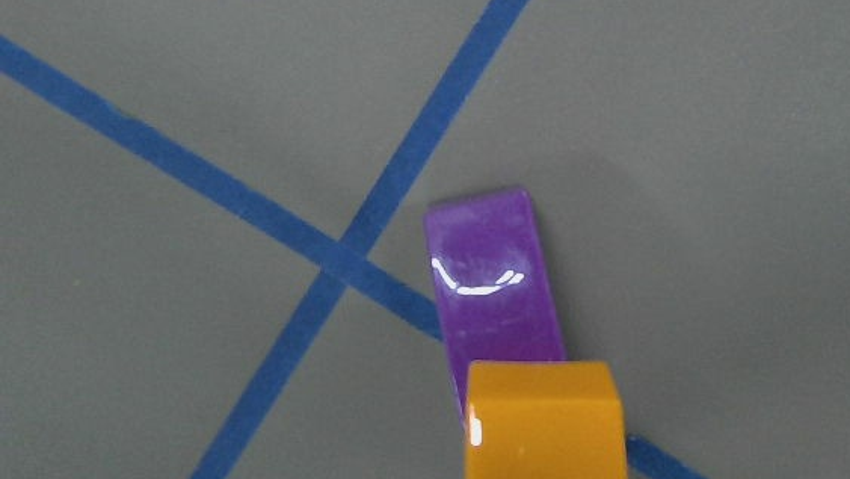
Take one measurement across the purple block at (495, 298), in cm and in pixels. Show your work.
Actual span ≈ 3.1 cm
Edges: (438, 311), (549, 286)
Span in pixels = √((549 − 438)² + (311 − 286)²) = 114 px
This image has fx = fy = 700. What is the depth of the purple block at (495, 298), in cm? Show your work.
Depth = focal length × actual span ÷ span in pixels = 700 × 3.1 ÷ 114 = 19.0 cm
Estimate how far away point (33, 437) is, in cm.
22.3
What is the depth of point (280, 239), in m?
0.217
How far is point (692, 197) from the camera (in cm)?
21.4
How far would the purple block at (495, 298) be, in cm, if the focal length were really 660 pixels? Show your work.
Depth = focal length × actual span ÷ span in pixels = 660 × 3.1 ÷ 114 = 17.9 cm
